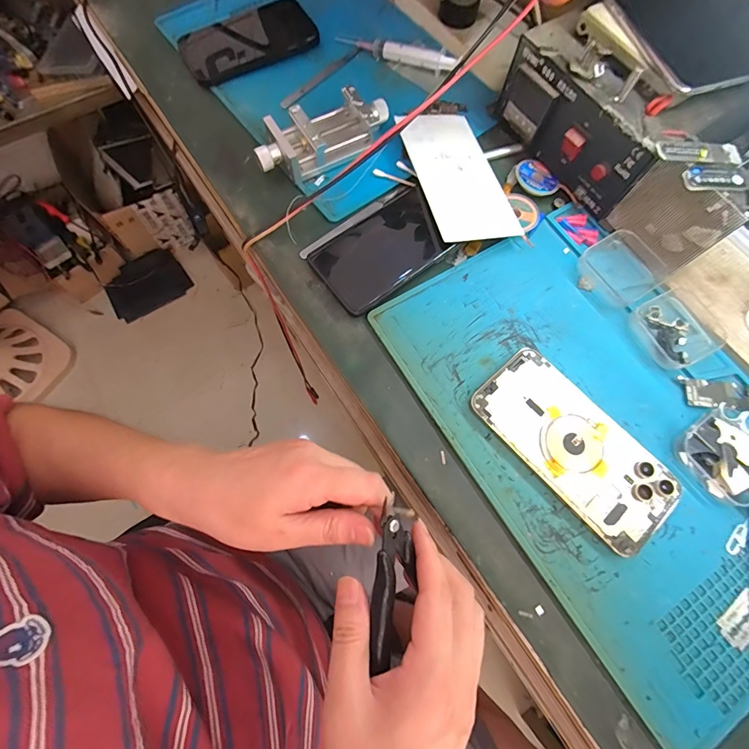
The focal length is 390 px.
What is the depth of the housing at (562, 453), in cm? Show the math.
Edge pixels: (498, 369), (658, 529)
True span ≈ 17.9 cm
Apparent span = √((658 − 498)² + (529 − 369)²) = 226 px
Distance = focal length × true span ÷ apparent span = 390 × 17.9 ÷ 226 = 30.9 cm
